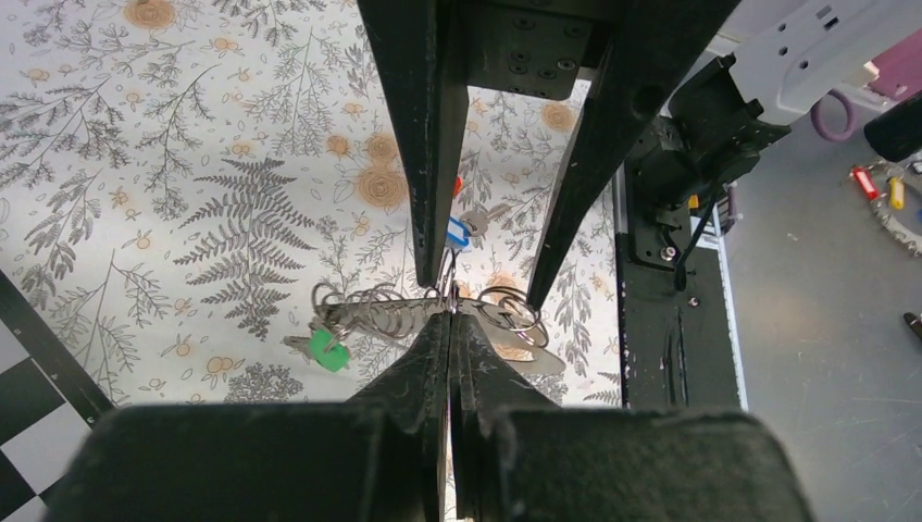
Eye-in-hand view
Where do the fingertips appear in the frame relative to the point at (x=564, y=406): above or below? In the frame, the fingertips are above the point at (x=564, y=406).
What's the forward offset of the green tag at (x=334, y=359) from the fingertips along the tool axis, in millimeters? 88 mm.
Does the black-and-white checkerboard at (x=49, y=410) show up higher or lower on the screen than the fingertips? The black-and-white checkerboard at (x=49, y=410) is lower in the picture.
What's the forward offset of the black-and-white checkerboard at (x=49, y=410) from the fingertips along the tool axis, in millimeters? 29 mm.
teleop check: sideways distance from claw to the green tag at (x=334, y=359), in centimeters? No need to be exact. Best guess: 9 cm left.
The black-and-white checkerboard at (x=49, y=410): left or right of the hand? The black-and-white checkerboard at (x=49, y=410)? left.
